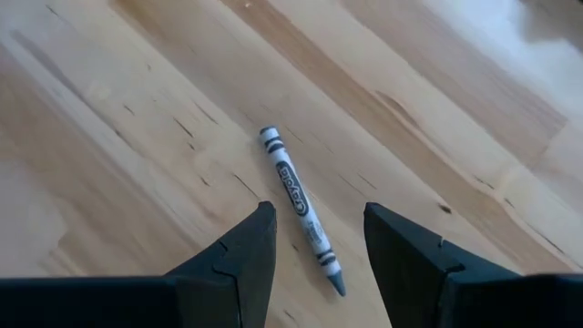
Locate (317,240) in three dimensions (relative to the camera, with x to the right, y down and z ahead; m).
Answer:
(0.010, 0.038, 0.145)

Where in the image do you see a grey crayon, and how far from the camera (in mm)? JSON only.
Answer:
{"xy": [301, 209], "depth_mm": 147}

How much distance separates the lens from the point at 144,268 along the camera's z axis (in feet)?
0.480

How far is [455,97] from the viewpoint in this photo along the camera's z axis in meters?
0.161

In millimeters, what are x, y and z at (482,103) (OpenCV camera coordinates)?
(102, -34, 161)

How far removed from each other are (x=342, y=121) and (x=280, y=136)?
34mm

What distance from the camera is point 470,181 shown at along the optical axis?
157 millimetres

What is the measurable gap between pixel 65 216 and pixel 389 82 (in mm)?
182

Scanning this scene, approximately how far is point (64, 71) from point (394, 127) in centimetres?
17.8

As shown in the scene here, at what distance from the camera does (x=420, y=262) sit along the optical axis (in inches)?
2.66

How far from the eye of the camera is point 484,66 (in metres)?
0.163

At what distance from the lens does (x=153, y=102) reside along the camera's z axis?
0.507 ft

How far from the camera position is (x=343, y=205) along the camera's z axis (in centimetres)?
15.3

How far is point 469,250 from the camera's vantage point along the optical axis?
154 mm

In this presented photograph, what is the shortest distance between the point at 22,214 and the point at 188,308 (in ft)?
0.543
